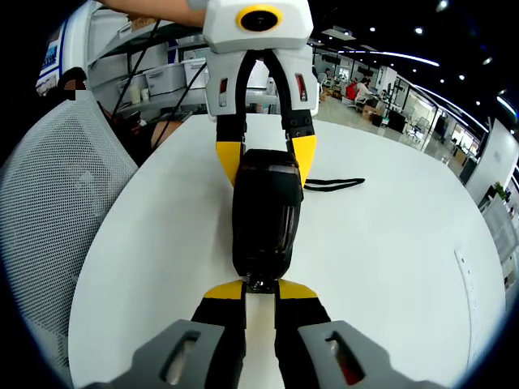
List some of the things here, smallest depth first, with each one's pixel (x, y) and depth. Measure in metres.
- metal shelf: [194, 96]; 0.813 m
- cardboard box: [368, 112]; 3.288 m

